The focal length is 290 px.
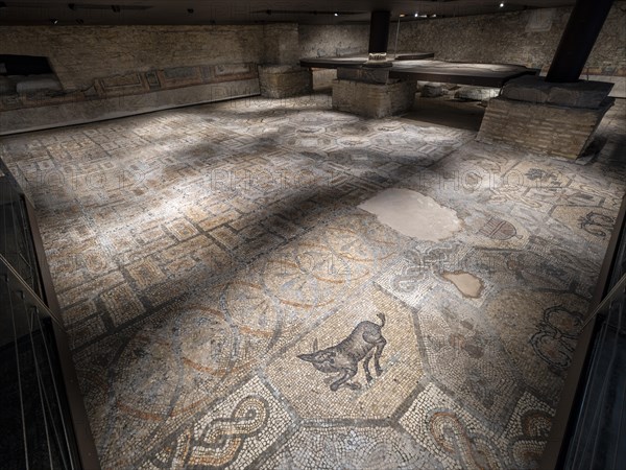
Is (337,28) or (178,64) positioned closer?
(178,64)

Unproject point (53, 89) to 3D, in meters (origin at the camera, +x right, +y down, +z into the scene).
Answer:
(-6.18, -3.47, 6.83)

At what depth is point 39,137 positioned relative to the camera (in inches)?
249

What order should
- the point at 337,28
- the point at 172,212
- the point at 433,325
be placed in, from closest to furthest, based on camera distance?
the point at 433,325 < the point at 172,212 < the point at 337,28

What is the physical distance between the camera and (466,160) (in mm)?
4793

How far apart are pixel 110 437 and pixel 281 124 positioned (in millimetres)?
6498

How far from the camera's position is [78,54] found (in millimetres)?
6863

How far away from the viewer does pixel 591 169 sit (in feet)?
14.2

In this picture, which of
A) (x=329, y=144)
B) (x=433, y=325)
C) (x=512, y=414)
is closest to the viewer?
(x=512, y=414)

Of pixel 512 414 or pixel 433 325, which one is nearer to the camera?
pixel 512 414

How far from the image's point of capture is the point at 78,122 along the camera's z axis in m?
7.31

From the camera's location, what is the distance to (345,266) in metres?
2.66

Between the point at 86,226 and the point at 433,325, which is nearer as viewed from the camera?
the point at 433,325

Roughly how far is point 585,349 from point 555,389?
1.33 ft

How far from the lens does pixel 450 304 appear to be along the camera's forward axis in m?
2.29

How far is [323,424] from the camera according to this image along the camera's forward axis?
1610 millimetres

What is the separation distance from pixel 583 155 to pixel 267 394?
6.01m

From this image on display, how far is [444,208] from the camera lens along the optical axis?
3525mm

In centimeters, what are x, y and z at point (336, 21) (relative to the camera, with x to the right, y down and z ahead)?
(83, -752, 1010)

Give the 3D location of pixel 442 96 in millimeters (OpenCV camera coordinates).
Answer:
(4222, -4494, 9312)

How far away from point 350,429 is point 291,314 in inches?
34.2

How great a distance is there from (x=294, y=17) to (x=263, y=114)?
3.01 meters

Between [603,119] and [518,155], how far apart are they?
3.82 metres
